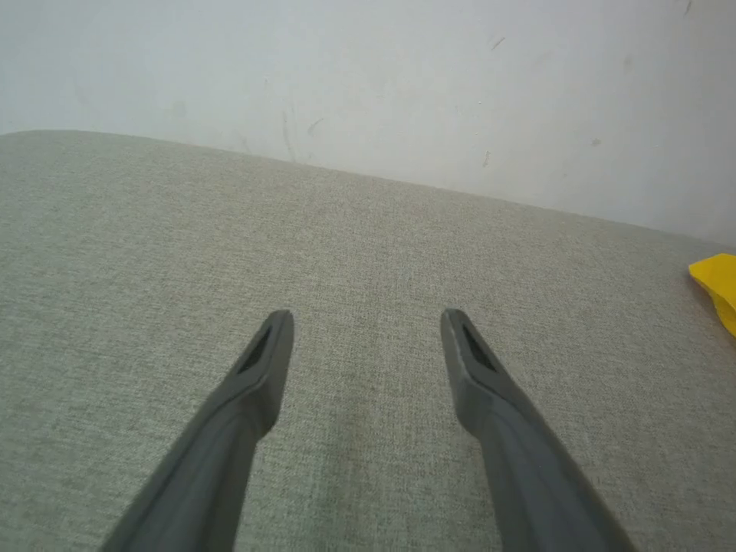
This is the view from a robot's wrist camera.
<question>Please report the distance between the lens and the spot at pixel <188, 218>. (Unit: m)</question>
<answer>0.257 m</answer>
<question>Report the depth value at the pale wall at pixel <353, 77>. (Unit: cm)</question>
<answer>44.8 cm</answer>
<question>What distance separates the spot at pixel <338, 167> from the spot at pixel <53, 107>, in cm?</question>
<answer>40.7 cm</answer>
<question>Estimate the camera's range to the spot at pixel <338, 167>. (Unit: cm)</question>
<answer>52.3 cm</answer>
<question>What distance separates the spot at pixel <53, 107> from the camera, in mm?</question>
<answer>519 mm</answer>
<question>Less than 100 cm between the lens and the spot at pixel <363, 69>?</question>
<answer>yes</answer>
